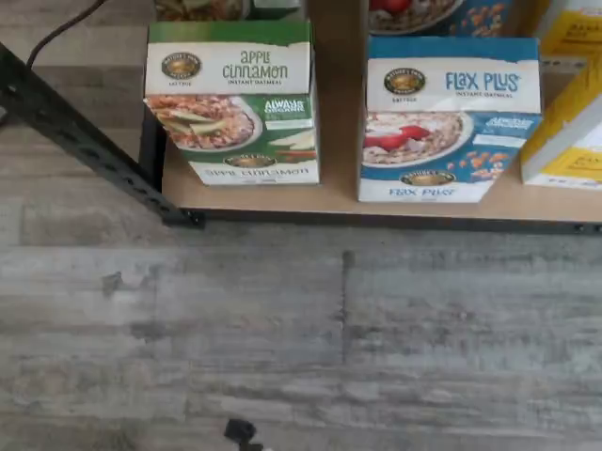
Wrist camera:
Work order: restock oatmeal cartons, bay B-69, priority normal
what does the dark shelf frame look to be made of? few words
black-painted metal

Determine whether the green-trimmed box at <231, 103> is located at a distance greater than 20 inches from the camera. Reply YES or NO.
NO

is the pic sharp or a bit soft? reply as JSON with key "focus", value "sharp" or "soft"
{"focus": "soft"}

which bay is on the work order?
B-69

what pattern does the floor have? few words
weathered wood-grain planks

